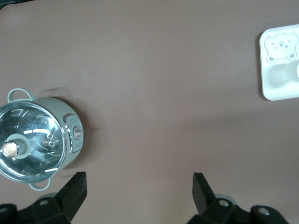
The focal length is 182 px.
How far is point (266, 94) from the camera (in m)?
0.58
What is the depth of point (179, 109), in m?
0.61
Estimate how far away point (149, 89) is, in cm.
60.5
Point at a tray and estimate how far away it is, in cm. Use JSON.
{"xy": [273, 89], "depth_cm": 58.2}
